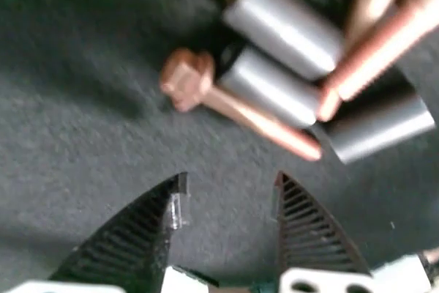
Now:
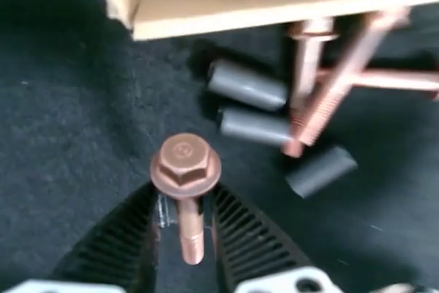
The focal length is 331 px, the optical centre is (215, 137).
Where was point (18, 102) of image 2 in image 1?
out of view
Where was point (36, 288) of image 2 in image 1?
on the gripper
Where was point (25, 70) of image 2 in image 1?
out of view
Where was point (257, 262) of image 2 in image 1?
on the gripper
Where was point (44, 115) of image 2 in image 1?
out of view
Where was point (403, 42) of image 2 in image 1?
out of view
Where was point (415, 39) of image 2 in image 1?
out of view
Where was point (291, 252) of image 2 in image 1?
on the gripper
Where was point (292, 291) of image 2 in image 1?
on the gripper
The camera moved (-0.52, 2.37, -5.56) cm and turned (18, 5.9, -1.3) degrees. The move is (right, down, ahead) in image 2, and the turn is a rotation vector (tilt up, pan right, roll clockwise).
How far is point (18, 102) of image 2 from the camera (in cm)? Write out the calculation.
Same point in image 1: out of view, so can't triangulate
Estimated depth ≈ 17.2 cm
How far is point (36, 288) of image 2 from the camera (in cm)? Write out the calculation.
Same point in image 1: it moves with the camera, so can't triangulate
Estimated depth ≈ 7.3 cm
